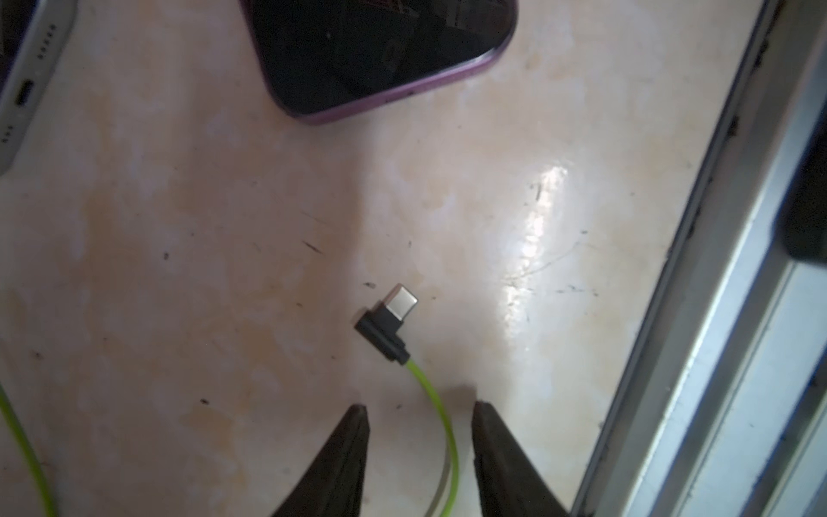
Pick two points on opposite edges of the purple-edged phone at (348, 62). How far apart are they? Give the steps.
True size ≈ 6.6 cm
Edge pixels: (258, 62), (492, 62)
Size in pixels = 492 − 258 = 234 px
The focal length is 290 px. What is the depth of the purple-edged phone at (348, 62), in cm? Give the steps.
Distance from the camera = focal length × true size ÷ size in pixels = 290 × 6.6 ÷ 234 = 8.2 cm
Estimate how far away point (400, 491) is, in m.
0.11
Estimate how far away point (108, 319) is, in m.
0.10
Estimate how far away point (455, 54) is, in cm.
7.8
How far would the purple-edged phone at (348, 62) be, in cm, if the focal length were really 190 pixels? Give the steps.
Distance from the camera = focal length × true size ÷ size in pixels = 190 × 6.6 ÷ 234 = 5.4 cm
